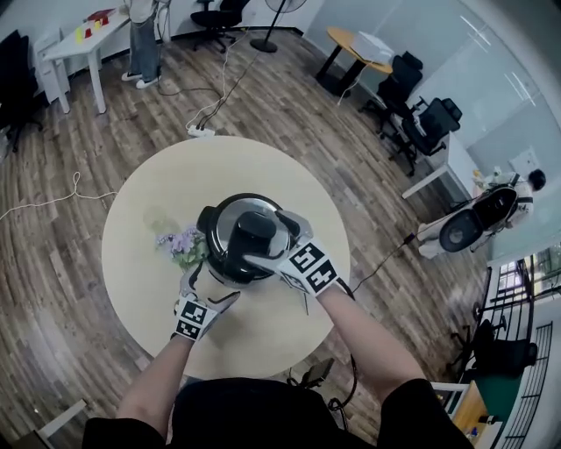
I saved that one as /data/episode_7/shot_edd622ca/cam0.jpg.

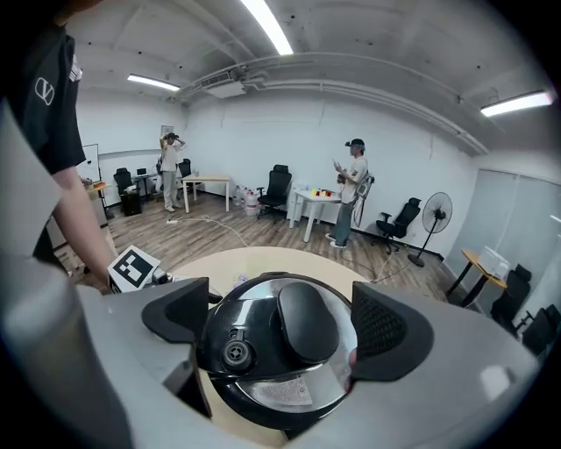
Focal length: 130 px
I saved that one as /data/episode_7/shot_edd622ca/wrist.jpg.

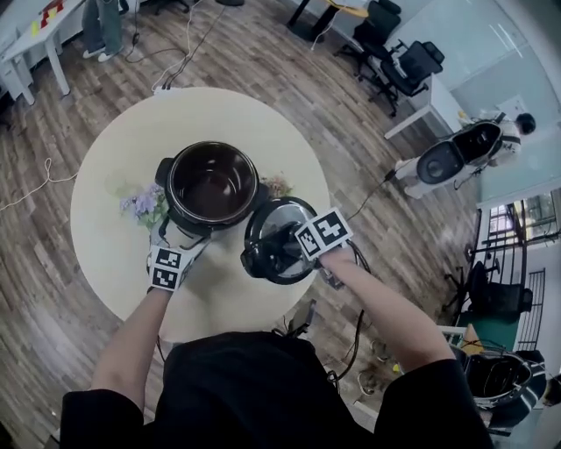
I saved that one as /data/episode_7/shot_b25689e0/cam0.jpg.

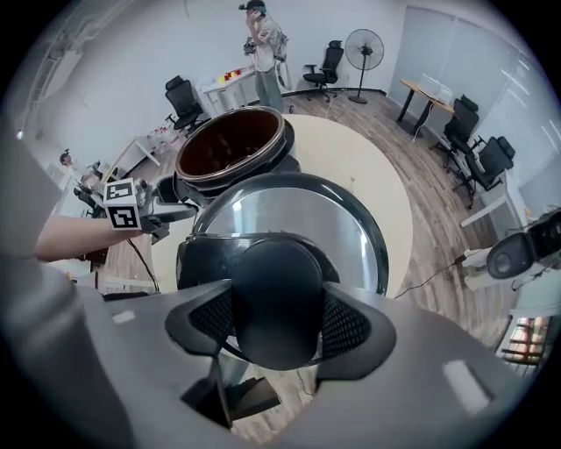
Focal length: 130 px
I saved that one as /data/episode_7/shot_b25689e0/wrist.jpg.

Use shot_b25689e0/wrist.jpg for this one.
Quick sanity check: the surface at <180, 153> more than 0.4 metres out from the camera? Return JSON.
{"estimate": false}

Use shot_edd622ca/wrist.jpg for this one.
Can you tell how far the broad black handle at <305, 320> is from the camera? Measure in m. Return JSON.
{"estimate_m": 0.12}

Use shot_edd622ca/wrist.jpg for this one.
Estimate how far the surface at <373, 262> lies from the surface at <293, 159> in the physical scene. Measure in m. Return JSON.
{"estimate_m": 2.67}

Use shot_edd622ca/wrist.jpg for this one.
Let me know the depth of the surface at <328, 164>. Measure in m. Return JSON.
{"estimate_m": 2.68}

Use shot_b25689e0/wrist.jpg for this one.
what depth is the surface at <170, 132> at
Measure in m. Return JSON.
{"estimate_m": 1.84}

